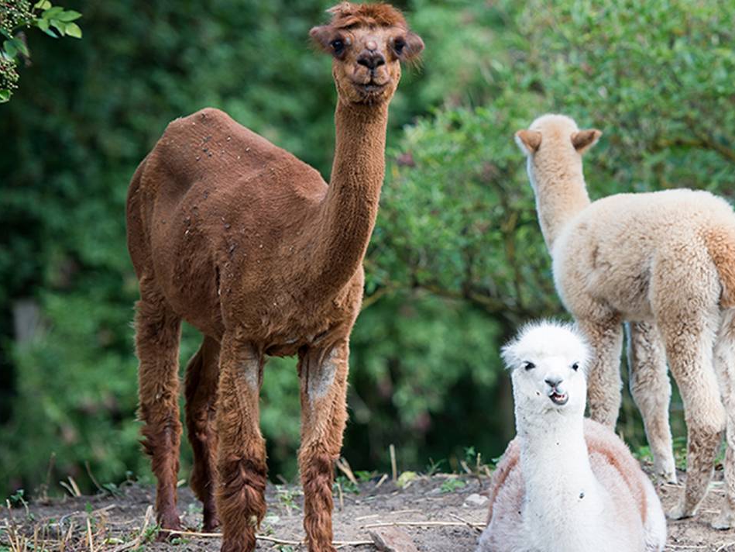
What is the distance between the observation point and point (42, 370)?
2236 cm

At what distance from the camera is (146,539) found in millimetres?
11033

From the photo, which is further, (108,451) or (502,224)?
(108,451)

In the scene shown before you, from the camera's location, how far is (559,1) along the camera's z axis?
17113 mm

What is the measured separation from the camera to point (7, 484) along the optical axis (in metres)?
23.1

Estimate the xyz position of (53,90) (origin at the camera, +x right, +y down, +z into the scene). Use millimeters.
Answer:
(-3249, -1917, 24359)

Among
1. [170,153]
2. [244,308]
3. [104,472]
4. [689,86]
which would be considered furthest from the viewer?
[104,472]

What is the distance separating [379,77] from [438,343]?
17.7 metres

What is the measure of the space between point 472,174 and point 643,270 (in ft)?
21.7

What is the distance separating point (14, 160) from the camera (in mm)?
24253

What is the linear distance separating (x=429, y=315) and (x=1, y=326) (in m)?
5.00

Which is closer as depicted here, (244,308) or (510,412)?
(244,308)

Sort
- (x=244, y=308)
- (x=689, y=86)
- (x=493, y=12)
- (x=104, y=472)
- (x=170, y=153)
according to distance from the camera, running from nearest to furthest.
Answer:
(x=244, y=308), (x=170, y=153), (x=689, y=86), (x=104, y=472), (x=493, y=12)

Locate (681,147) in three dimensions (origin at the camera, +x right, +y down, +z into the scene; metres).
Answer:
(2.25, -0.92, 16.87)

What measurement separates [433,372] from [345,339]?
684 inches

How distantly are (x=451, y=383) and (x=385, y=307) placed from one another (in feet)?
8.18

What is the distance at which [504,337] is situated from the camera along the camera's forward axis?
29.0m

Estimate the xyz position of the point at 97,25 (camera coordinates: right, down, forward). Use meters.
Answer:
(-2.78, -2.58, 24.31)

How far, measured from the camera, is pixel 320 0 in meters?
27.9

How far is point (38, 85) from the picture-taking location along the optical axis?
24.2 metres

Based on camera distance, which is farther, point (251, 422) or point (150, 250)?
point (150, 250)

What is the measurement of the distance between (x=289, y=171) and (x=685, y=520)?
2537 millimetres

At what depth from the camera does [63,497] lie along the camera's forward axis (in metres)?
15.3
